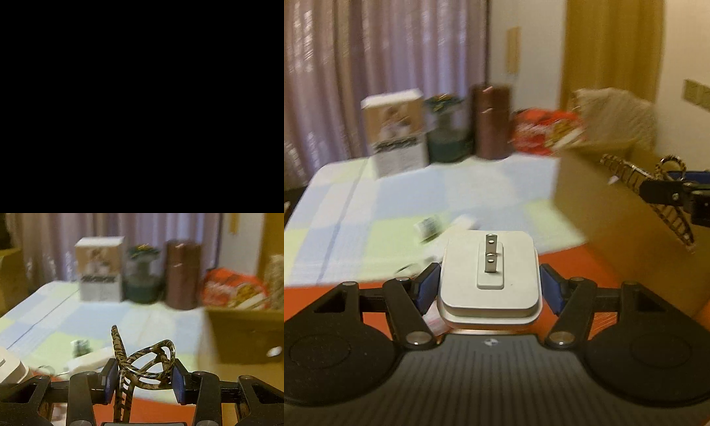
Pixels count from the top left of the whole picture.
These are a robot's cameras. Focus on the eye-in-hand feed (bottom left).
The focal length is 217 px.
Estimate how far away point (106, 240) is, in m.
0.627
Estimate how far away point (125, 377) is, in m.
0.126
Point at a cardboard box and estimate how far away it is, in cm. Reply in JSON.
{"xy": [254, 333], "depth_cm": 38.0}
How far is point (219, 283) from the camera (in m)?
0.599
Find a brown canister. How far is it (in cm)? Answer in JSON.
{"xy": [183, 275], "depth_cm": 59.3}
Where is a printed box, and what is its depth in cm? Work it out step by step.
Pixel: (100, 269)
Endpoints: (98, 301), (99, 237)
Span in pixels = √((99 - 98)² + (301 - 237)²) = 64 px
Physical span ≈ 19.9 cm
Depth = focal length · physical span / span in pixels = 217 · 19.9 / 64 = 67.5 cm
